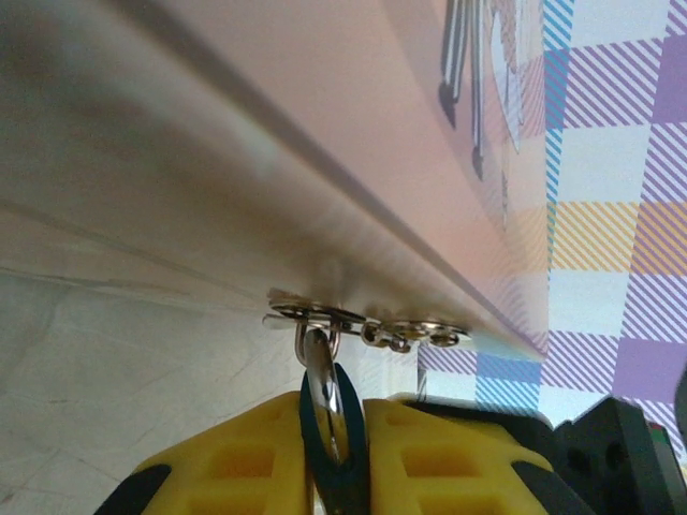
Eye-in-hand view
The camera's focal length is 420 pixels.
At what distance from the camera does point (559,124) appear, in centimeters?

49.9

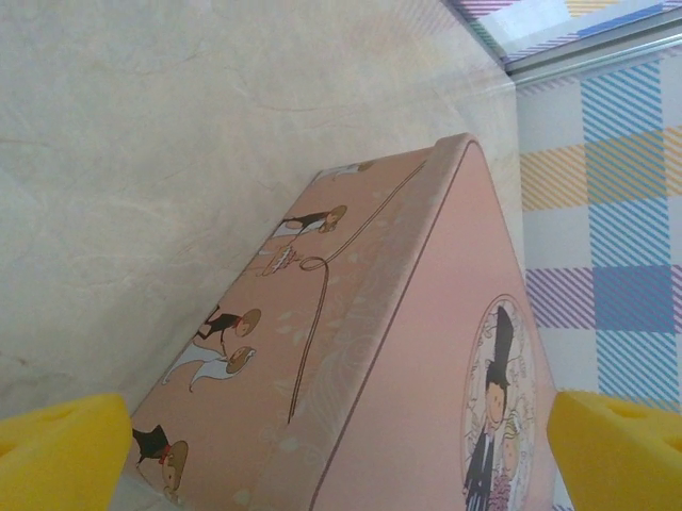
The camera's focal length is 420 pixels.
At what distance from the camera does point (271,325) appear, in centimeters?

14.7

